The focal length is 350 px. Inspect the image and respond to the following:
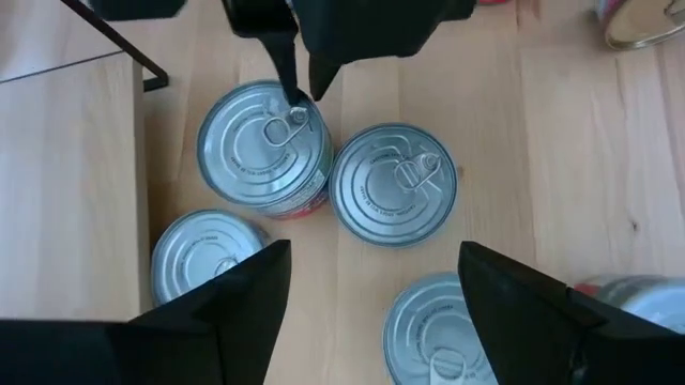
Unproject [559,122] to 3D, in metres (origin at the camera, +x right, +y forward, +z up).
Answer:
(0.158, 0.255, 0.054)

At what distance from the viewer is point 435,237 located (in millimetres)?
253

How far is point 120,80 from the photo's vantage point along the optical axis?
0.896ft

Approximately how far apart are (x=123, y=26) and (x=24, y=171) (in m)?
0.166

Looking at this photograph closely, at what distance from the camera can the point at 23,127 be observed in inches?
10.99

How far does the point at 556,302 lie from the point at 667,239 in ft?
0.782

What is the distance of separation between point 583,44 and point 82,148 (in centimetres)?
39.5

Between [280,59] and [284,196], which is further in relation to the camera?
[284,196]

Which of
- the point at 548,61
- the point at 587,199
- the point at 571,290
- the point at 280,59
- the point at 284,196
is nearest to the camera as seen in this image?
the point at 571,290

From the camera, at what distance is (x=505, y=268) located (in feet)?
0.273

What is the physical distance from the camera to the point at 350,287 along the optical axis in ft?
0.840

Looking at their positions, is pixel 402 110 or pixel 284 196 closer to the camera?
pixel 284 196

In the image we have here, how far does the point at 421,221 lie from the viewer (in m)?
0.228

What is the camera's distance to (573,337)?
0.060 metres

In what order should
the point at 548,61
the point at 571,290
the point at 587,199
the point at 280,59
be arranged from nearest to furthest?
the point at 571,290, the point at 280,59, the point at 587,199, the point at 548,61

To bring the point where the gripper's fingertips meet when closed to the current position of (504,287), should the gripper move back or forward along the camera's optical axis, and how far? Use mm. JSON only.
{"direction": "back", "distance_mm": 29}

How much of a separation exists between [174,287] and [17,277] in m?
0.119

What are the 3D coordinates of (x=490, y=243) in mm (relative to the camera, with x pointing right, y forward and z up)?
(103, 246, -34)

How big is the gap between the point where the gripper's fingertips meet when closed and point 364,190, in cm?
13.0

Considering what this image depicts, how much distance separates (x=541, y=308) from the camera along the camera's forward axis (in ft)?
0.223

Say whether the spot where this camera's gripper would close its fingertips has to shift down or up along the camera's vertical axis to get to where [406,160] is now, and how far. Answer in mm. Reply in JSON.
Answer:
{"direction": "up", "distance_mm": 43}

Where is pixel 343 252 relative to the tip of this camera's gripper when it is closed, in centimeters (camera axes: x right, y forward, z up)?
(-1.2, 15.2, -2.4)

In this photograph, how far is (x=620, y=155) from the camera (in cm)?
24.4

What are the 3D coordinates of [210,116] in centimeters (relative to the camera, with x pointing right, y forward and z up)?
(-9.0, 23.0, 5.3)

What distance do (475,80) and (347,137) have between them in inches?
4.34

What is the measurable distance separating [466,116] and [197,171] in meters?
0.224

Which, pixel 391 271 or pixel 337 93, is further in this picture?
pixel 337 93
